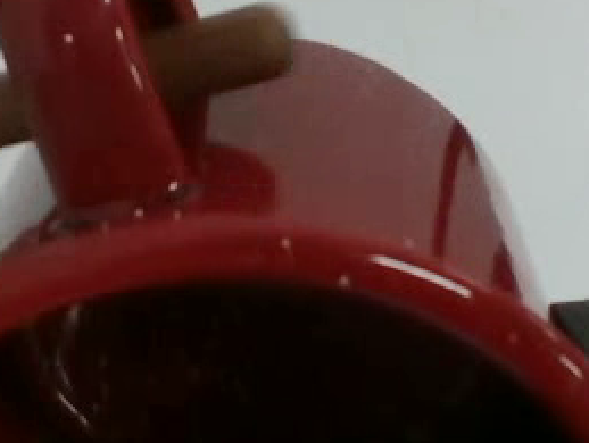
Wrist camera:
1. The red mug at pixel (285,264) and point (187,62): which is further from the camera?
Point (187,62).
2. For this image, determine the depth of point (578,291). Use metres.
0.527 m.
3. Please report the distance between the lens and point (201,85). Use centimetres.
16.4 cm.
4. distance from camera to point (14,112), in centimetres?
16.4 cm.
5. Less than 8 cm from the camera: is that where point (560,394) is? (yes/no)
No.
